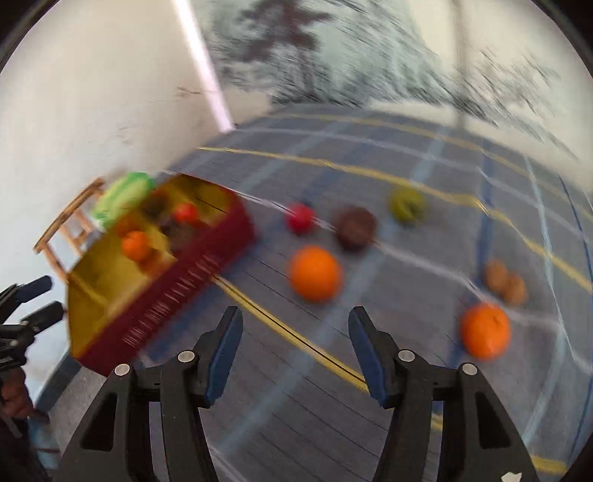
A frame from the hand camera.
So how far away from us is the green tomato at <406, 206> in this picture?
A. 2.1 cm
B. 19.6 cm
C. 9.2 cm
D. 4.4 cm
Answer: B. 19.6 cm
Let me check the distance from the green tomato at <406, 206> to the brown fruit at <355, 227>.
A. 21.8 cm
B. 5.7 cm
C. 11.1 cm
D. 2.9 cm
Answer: B. 5.7 cm
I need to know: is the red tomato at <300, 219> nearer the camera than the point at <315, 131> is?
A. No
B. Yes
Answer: B. Yes
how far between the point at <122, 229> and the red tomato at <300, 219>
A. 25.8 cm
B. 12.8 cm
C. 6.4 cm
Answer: A. 25.8 cm
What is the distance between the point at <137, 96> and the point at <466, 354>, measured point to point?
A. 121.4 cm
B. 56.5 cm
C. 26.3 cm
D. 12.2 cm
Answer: A. 121.4 cm
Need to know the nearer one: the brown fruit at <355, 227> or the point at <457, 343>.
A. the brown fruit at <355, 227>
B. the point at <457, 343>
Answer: B. the point at <457, 343>
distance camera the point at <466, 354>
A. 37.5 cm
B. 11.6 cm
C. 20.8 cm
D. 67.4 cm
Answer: B. 11.6 cm
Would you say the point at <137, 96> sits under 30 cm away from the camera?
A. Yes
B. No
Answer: B. No
